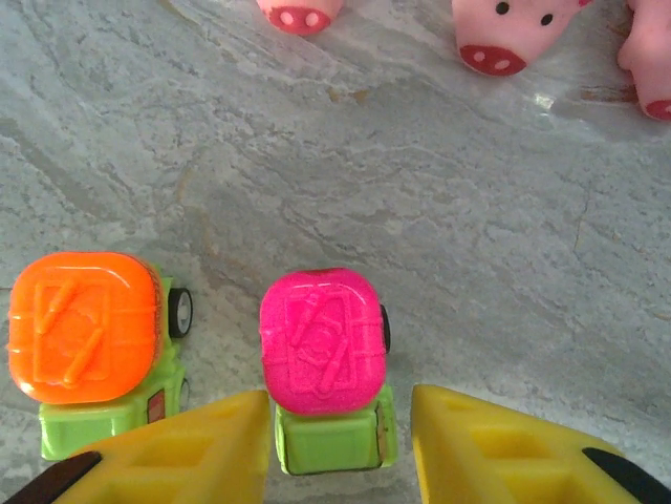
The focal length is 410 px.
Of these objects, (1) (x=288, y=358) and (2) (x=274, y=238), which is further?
(2) (x=274, y=238)

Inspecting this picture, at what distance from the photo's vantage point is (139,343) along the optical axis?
3.11 inches

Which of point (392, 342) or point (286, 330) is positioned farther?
point (392, 342)

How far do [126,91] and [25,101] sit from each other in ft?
0.090

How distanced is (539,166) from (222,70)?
0.311 ft

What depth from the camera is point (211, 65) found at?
4.54 inches

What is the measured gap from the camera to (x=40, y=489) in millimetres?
56

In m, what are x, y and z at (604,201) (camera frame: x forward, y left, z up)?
(0.118, -0.078, 0.015)

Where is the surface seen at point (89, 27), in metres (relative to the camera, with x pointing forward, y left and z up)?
(0.114, 0.070, 0.063)

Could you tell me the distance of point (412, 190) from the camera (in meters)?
0.116

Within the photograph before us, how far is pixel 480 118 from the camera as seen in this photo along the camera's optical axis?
11.8 cm

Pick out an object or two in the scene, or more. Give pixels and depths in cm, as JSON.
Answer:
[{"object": "orange-topped truck", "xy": [84, 328], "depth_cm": 7.5}, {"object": "magenta-topped truck", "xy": [321, 352], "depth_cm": 8.0}]

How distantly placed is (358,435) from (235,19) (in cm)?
11.4

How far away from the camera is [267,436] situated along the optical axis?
0.295 ft

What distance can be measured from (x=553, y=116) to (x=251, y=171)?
0.089 m

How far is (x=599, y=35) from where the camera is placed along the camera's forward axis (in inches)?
4.75

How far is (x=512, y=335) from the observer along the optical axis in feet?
0.379
